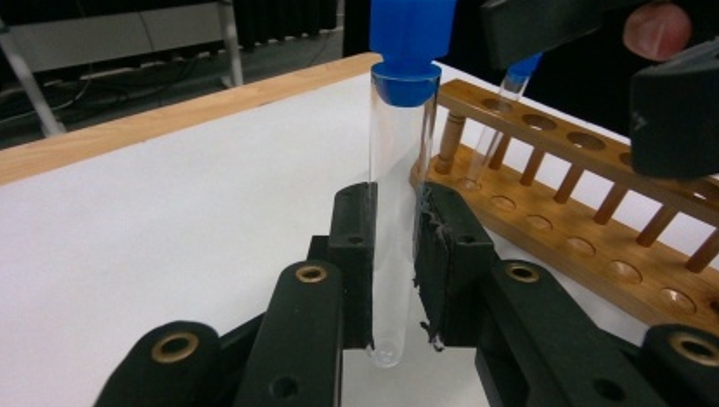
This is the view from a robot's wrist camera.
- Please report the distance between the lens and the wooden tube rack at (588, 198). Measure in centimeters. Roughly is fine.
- roughly 32 centimeters
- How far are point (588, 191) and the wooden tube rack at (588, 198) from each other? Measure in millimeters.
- roughly 12 millimeters
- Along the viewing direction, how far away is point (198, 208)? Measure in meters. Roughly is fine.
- roughly 0.28 meters
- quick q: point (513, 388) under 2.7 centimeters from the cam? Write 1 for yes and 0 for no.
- 0
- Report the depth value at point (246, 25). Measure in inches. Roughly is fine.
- roughly 82 inches
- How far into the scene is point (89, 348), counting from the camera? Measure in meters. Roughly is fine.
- roughly 0.20 meters
